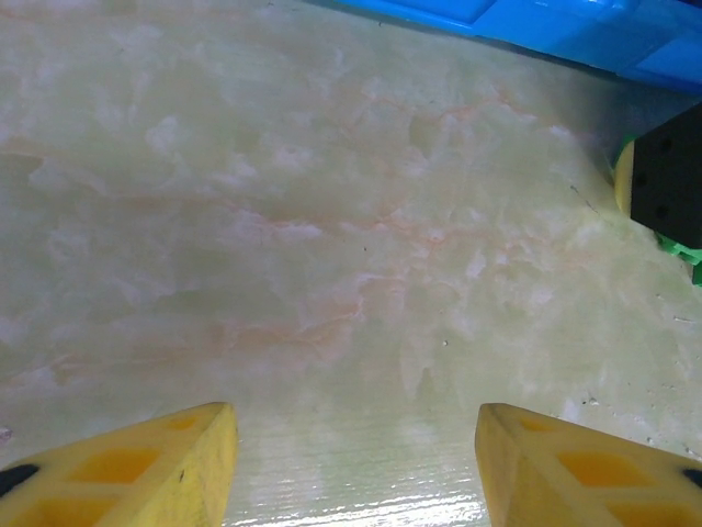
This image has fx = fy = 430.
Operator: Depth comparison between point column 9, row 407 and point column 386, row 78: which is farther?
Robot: Farther: point column 386, row 78
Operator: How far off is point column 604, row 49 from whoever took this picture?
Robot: About 19.7 cm from the camera.
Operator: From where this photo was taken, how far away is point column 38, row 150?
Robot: Roughly 15.0 cm.
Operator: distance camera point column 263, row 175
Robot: It's about 17.5 cm away.
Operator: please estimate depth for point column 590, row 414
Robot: Looks like 20.8 cm.
